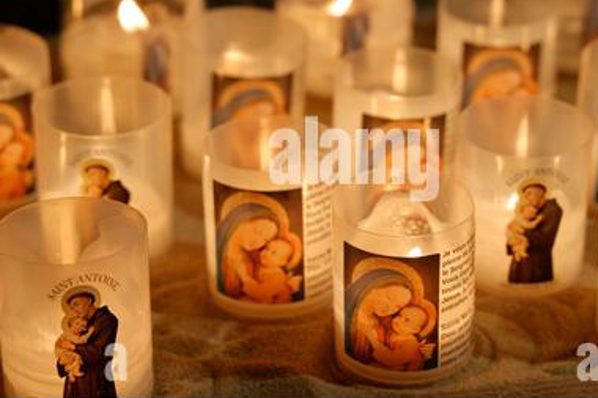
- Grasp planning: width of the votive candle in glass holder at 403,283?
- about 5.3 cm
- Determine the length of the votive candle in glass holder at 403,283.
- about 7.5 cm
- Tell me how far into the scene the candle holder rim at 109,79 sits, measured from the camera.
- about 103.1 cm
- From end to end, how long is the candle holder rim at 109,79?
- about 5.8 cm
